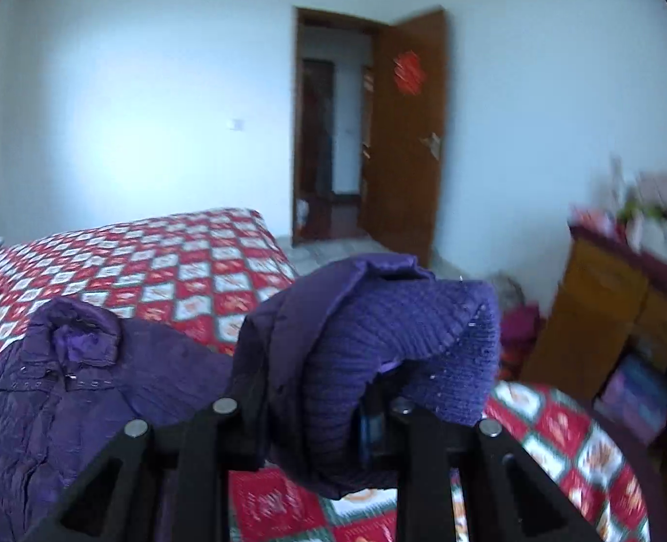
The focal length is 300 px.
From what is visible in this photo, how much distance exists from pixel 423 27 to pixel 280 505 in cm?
247.7

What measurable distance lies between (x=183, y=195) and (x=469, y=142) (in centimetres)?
205.2

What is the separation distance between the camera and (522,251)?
1448 millimetres

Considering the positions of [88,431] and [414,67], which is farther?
[414,67]

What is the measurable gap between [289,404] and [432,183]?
6.975 ft

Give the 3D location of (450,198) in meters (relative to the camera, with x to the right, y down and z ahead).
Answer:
(0.826, -0.502, 1.941)

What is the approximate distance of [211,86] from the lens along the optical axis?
174.4cm

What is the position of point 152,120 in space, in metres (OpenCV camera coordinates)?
(-1.283, -1.103, 1.664)

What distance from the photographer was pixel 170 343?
0.443 m

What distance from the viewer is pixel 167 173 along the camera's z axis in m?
1.879

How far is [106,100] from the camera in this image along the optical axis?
1.422 m

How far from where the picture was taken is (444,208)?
2.009 metres

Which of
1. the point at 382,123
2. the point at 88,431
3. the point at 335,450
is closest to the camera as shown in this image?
the point at 335,450

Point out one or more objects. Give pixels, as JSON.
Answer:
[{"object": "wooden cabinet", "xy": [612, 311]}]

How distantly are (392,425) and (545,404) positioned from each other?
479 mm

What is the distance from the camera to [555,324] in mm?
794

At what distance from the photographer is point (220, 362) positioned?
0.432 metres
